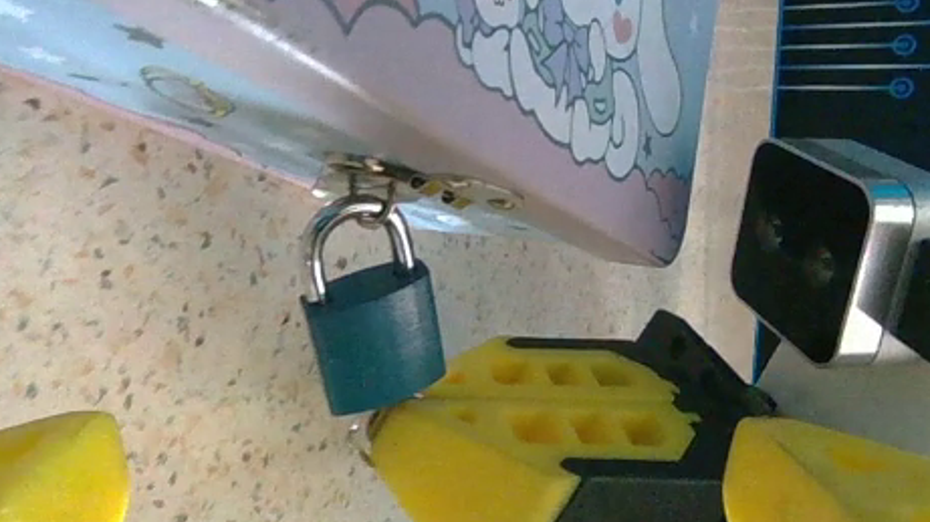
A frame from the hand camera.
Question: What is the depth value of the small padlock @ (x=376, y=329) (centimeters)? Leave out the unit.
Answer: 14.4

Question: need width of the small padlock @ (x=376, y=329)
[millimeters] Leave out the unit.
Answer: 24

